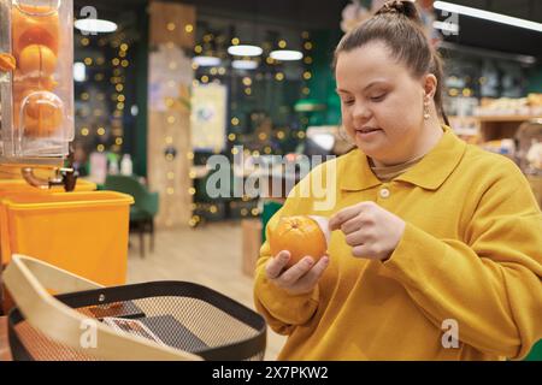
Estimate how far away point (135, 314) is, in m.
0.765
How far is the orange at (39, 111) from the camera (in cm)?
120.1
